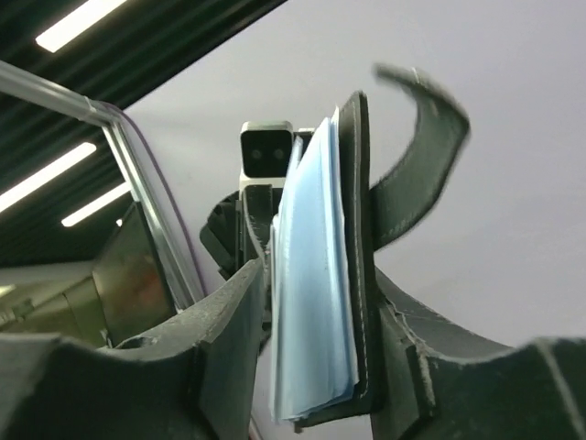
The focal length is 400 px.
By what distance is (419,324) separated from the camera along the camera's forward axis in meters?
0.084

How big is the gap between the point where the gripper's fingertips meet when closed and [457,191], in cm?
56.4

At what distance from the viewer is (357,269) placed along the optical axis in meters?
0.113

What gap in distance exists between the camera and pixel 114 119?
0.802m

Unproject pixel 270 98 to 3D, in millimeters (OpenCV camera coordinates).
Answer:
(-40, -224, 734)

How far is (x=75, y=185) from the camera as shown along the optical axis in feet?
11.213

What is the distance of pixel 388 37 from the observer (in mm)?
673

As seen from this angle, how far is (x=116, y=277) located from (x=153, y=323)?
0.145 m

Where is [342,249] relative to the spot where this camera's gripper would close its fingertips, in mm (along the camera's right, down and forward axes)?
(9, -8, -31)

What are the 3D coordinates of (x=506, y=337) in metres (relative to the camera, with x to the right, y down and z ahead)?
(0.346, 0.190, 0.619)

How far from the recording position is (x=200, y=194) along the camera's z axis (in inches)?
30.48

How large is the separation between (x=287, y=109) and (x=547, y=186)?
45.5 cm

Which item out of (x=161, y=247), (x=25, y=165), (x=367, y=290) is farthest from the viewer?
(x=25, y=165)

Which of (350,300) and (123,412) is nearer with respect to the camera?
(123,412)

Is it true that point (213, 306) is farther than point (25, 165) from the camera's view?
No

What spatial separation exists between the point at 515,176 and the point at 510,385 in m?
0.677

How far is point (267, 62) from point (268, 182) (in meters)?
0.486

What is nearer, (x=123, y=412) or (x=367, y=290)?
(x=123, y=412)

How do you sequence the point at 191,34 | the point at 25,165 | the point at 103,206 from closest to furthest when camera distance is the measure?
the point at 191,34, the point at 25,165, the point at 103,206

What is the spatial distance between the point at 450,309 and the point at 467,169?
23.4 cm

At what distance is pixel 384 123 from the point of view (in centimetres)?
67.6

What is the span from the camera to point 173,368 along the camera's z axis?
0.050 m

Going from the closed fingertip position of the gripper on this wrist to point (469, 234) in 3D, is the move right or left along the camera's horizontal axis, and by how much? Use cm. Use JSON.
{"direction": "right", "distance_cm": 28.5}

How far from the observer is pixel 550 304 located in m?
0.602

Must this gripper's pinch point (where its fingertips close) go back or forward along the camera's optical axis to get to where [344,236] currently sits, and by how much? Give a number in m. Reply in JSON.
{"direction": "back", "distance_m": 0.028}

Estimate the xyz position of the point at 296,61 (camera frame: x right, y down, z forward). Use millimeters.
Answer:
(7, -287, 721)

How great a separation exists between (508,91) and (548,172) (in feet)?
0.478
